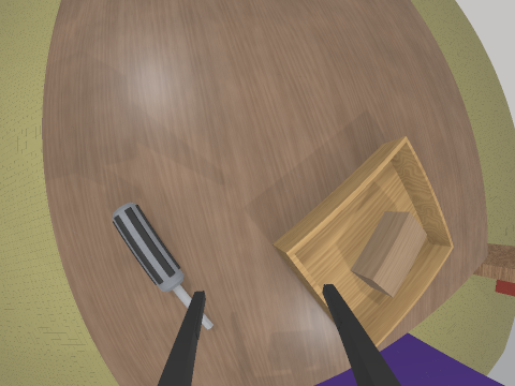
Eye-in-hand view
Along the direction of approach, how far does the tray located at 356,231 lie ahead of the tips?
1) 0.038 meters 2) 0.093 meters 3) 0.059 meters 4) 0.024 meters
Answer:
2)
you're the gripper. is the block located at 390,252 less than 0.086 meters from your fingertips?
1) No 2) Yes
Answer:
1)
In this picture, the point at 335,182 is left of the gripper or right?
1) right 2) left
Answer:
1)
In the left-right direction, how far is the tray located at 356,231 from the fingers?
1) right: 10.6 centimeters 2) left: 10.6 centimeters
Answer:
1)
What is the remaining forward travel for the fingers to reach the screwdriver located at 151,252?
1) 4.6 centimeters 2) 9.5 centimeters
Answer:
1)
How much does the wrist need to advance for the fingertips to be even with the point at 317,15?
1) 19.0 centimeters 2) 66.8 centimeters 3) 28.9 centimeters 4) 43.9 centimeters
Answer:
1)
